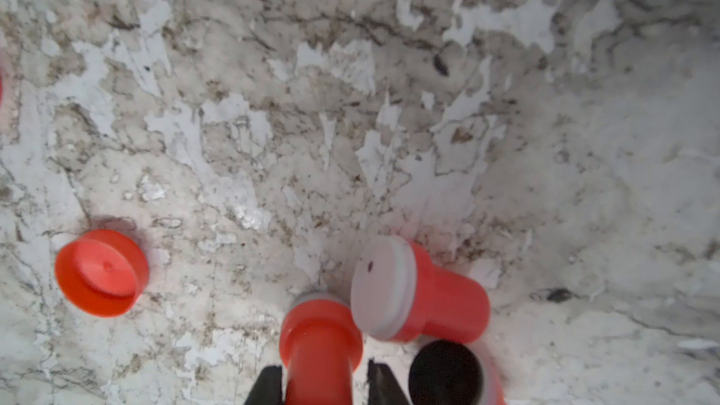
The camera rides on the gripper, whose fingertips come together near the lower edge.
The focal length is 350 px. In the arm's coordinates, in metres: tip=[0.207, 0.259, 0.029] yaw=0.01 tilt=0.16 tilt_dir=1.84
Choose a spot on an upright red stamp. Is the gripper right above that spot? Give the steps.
Upright red stamp: at (316, 399)
Where the gripper would land: (317, 388)
Gap right in the image: about 0.000 m
Gap up in the image: about 0.011 m (measured in the arm's xy plane; from this camera angle, the point appears below the landing spot)
Image right, in the arm's axes = (cos(yaw), sin(yaw)) = (cos(0.01), sin(0.01)) = (1.000, 0.010)
Image up, in the arm's axes = (-sin(yaw), cos(yaw)) = (-0.010, 1.000)
Move = gap right * image right + gap up * image up = 0.000 * (1.000, 0.010) + 0.011 * (-0.010, 1.000) = (0.000, 0.011) m
Goal = tip + move = (0.207, 0.259) + (0.000, 0.011) = (0.207, 0.270) m
Distance to move = sqrt(0.000^2 + 0.011^2) = 0.011 m
Lined up (within 0.02 m)? 0.011 < 0.02, so yes
